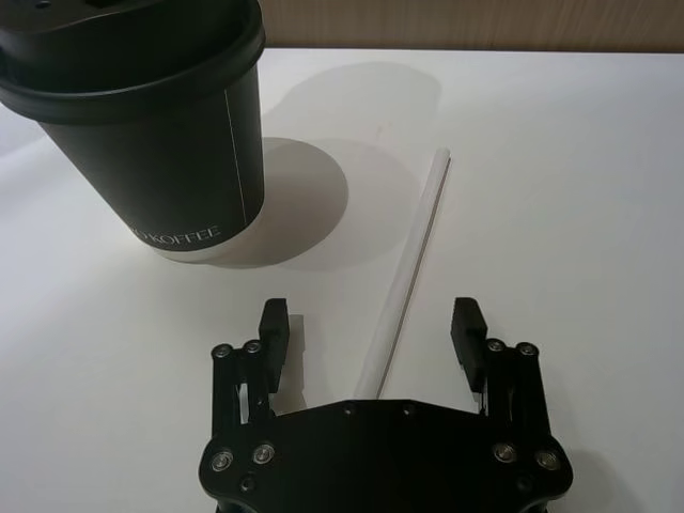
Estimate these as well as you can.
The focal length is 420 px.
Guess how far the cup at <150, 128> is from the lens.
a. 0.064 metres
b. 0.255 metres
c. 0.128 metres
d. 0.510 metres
c

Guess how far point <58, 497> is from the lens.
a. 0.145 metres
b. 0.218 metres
a

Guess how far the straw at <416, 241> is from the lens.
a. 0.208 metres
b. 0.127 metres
a

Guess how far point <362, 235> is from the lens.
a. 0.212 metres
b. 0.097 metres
a

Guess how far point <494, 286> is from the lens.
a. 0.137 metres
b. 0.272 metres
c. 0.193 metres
c

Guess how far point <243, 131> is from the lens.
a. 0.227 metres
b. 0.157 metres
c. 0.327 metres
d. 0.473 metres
b

